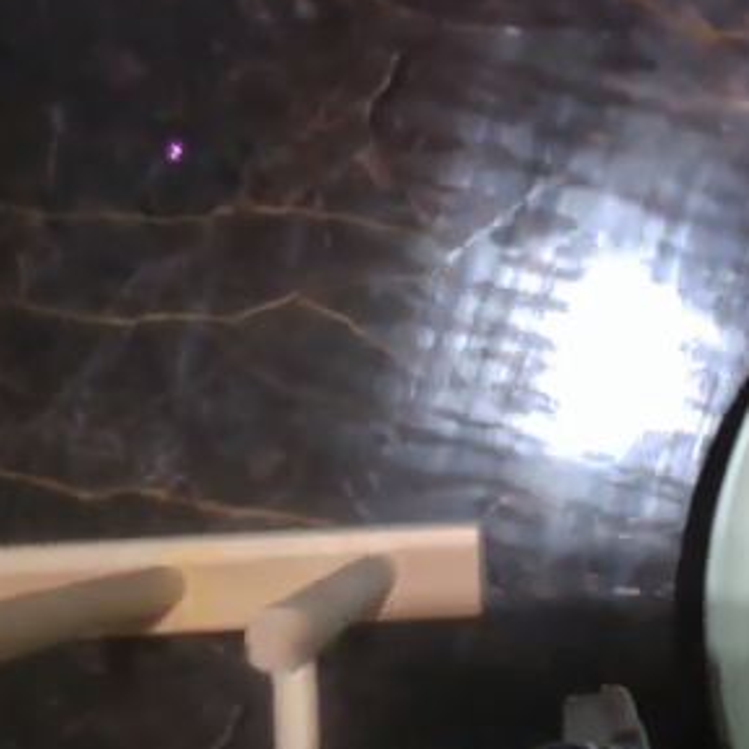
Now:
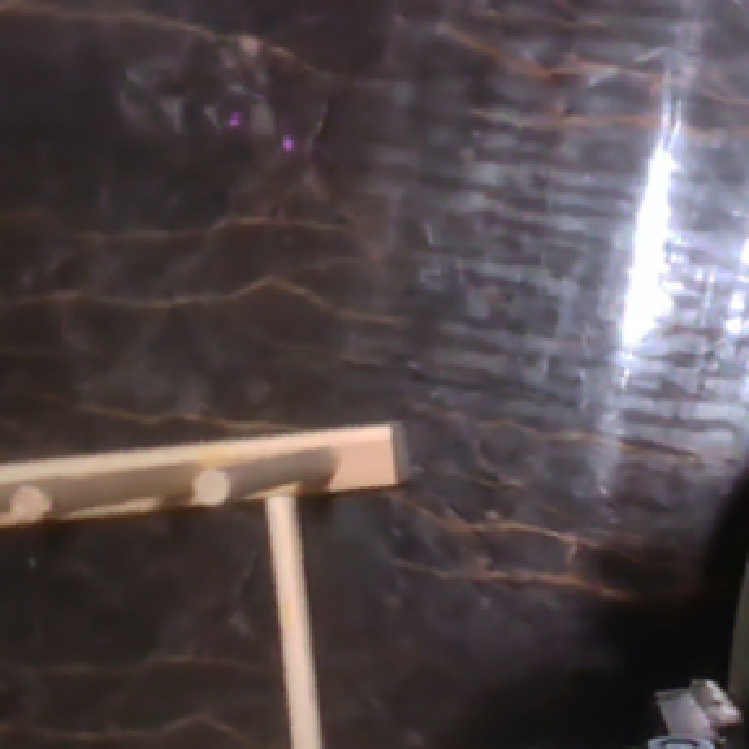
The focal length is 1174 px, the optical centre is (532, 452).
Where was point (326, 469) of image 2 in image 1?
[381, 590]
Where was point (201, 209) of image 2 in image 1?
[197, 186]
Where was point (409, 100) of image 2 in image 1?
[520, 55]
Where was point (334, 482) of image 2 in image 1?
[386, 608]
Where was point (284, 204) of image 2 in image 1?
[324, 188]
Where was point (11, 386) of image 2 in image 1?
out of view
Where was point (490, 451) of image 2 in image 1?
[604, 569]
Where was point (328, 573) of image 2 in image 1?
[351, 742]
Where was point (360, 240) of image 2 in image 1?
[432, 250]
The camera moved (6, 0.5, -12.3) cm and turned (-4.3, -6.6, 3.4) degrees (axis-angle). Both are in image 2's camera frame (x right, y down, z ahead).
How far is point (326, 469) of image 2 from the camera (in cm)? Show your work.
In image 1: (381, 590)
Lens distortion: small
Corrected for the turn = (381, 590) rotated by (4.3, 6.6, -3.4) degrees = (523, 505)
Disparity in x = 523 - 326 = 197 px
Pixels from centre = 523 - 532 = -9 px
Depth = (focal length · move right - pixels from centre · move ahead) / disparity = (1174 · 6 - (-9) · (-12.3)) / 197 = (7044 - 110.7) / 197 = 6933.3 / 197 = 35.2 cm
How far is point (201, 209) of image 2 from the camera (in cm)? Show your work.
In image 1: (197, 186)
Lens distortion: small
Corrected for the turn = (197, 186) rotated by (4.3, 6.6, -3.4) degrees = (317, 116)
Disparity in x = 317 - 201 = 116 px
Pixels from centre = 317 - 532 = -215 px
Depth = (focal length · move right - pixels from centre · move ahead) / disparity = (1174 · 6 - (-215) · (-12.3)) / 116 = (7044 - 2644.5) / 116 = 4399.5 / 116 = 37.9 cm
